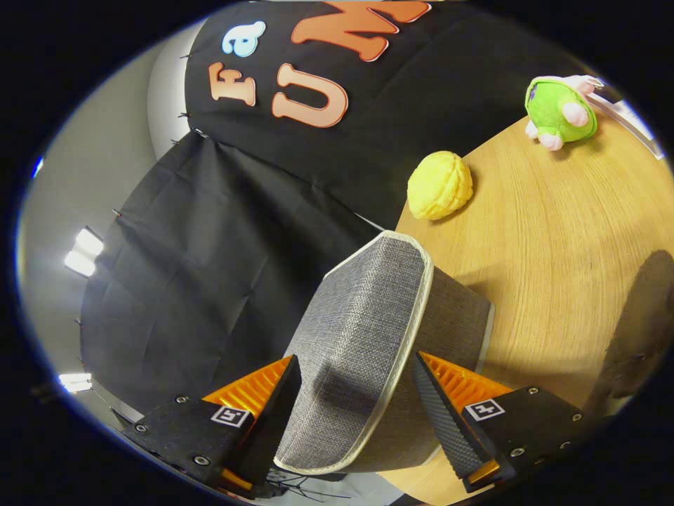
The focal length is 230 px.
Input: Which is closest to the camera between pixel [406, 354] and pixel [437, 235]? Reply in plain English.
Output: Pixel [406, 354] is the nearer one.
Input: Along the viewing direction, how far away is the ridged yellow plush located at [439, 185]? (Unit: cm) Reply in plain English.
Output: Its depth is about 38.5 cm.
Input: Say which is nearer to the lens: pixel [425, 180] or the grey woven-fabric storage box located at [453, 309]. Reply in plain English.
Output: The grey woven-fabric storage box located at [453, 309].
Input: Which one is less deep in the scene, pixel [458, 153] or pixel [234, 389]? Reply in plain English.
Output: Pixel [234, 389] sits closer.
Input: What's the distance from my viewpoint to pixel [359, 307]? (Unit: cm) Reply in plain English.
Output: The depth is 15.3 cm.
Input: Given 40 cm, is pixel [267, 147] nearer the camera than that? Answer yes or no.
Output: no
